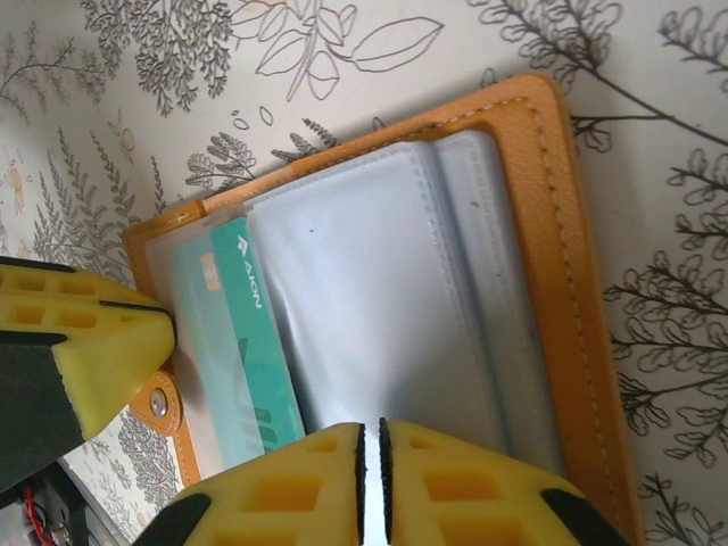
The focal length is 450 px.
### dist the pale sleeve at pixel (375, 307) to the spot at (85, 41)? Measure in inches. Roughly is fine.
6

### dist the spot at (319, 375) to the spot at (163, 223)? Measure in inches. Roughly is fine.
3

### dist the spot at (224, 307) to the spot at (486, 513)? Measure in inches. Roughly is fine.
3

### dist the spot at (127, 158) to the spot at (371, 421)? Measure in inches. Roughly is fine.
5

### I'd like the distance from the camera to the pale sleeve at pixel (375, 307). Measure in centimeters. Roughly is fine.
9

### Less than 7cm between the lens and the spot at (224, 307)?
no

